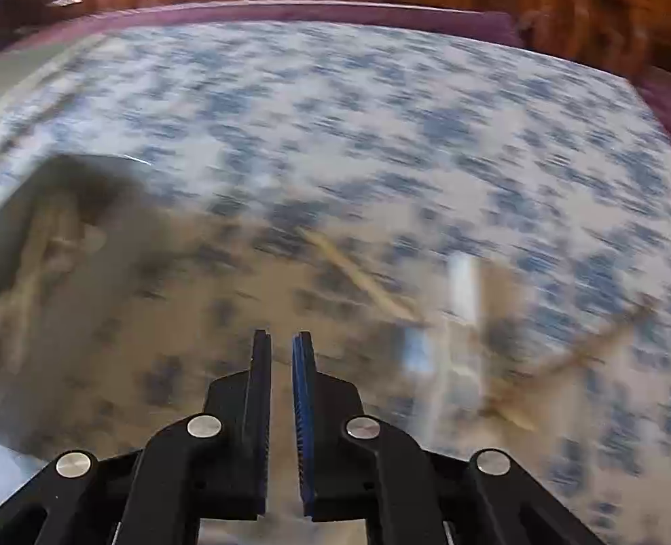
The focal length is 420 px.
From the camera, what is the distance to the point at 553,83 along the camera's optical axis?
0.465 metres

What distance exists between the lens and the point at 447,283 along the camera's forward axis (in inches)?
10.30

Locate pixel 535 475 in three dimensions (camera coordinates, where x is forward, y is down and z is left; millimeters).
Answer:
(182, 106, -107)

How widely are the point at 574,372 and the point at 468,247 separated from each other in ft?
0.368

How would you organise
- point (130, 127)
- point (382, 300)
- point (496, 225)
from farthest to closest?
point (130, 127) → point (496, 225) → point (382, 300)

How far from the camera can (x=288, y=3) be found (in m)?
1.043

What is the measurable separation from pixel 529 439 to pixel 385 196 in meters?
0.199

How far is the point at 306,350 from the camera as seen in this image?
113 millimetres

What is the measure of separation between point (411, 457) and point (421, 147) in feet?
1.057

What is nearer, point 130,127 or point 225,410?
point 225,410

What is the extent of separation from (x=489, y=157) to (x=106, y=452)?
0.365 metres

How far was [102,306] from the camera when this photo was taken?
0.228 m

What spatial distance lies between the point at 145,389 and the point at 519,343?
21.8 centimetres

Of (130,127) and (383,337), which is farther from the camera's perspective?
(130,127)

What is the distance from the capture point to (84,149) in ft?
1.199

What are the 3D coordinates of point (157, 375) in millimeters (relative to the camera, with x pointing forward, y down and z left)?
(217, 60, 99)

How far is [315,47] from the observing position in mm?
510

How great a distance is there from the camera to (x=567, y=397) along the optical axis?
208 millimetres

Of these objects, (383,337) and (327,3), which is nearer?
(383,337)

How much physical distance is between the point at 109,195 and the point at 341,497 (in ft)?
0.989

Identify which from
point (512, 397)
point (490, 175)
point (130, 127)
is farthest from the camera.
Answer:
point (130, 127)

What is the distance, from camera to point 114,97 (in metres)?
0.442

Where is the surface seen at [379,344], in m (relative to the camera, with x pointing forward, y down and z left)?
(0.234, 0.040, -0.026)
